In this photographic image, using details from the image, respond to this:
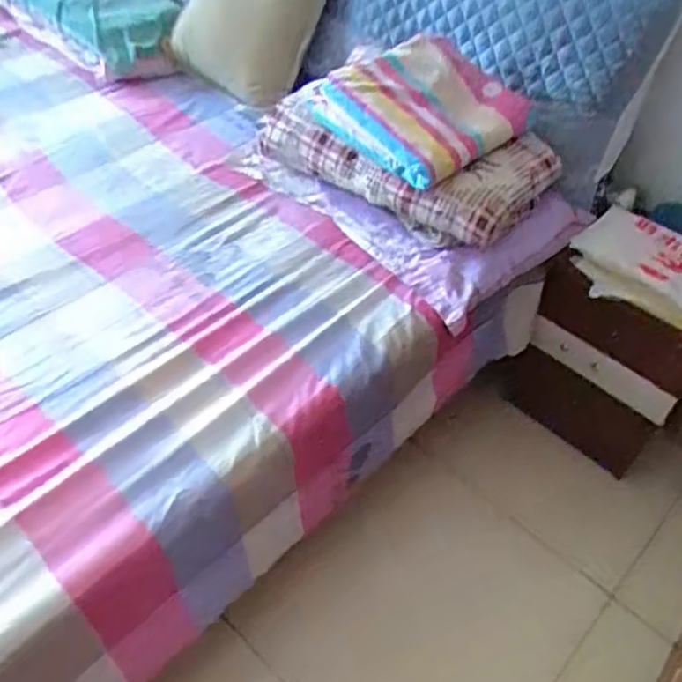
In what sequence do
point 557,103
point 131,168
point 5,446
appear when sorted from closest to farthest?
point 5,446, point 131,168, point 557,103

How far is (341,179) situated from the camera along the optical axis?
4.228 ft

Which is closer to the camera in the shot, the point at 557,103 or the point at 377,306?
the point at 377,306

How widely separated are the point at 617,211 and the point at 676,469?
2.009 ft

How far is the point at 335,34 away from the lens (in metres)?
1.683

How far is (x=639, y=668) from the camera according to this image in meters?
1.416

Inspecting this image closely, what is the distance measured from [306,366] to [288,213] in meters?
0.382

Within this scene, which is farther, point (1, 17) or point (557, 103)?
point (557, 103)

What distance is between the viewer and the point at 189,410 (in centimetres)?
100.8

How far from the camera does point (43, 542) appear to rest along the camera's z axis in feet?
2.791

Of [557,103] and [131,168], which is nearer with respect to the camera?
[131,168]

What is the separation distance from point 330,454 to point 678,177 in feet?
3.422

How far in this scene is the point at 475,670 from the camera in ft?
4.827

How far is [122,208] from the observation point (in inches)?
50.20

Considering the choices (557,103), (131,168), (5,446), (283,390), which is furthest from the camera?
(557,103)

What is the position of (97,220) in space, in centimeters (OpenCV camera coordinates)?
(-43.3, -21.4, 118.3)

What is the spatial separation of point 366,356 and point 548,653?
827mm

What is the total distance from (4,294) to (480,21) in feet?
3.749

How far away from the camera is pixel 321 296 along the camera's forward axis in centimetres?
123.6

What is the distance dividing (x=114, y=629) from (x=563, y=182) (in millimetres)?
1211

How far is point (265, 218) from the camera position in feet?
4.351

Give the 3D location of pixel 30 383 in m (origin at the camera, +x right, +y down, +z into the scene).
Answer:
(-0.456, 0.063, 0.979)

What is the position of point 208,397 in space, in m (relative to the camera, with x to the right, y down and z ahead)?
(-0.205, 0.088, 1.028)
